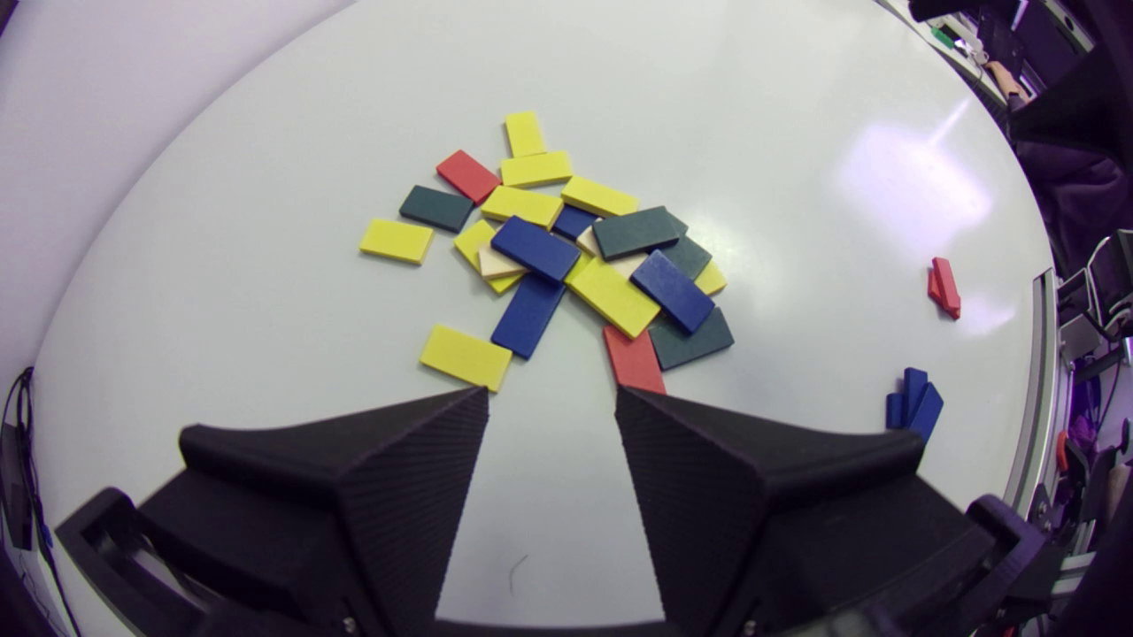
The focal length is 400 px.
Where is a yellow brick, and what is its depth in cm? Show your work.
Position in the image: (466, 356)
Edge pixels: (458, 377), (473, 338)
Size in the image = sqrt((473 - 458)^2 + (377 - 338)^2) = 42 px
Physical size ≈ 2.1 cm
Depth = focal length * physical size / size in the image = 400 * 2.1 / 42 = 20.0 cm
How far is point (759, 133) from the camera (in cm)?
25.4
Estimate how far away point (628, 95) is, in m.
0.269
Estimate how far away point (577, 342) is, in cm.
19.6
